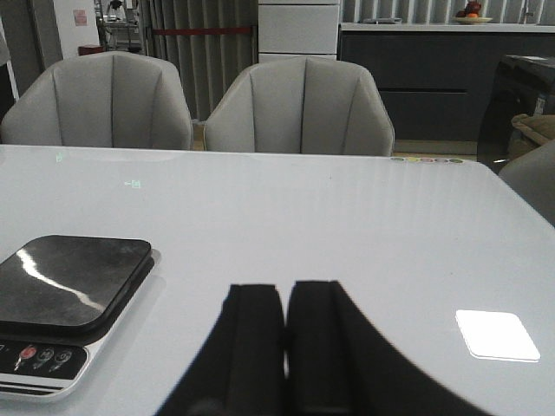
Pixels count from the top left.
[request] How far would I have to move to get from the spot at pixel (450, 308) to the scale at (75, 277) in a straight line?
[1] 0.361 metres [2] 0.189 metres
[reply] 1
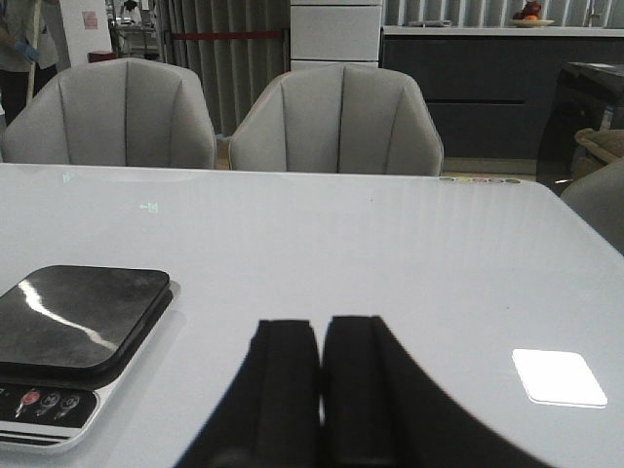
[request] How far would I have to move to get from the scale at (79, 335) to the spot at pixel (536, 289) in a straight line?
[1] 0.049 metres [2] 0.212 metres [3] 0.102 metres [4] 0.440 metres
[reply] 4
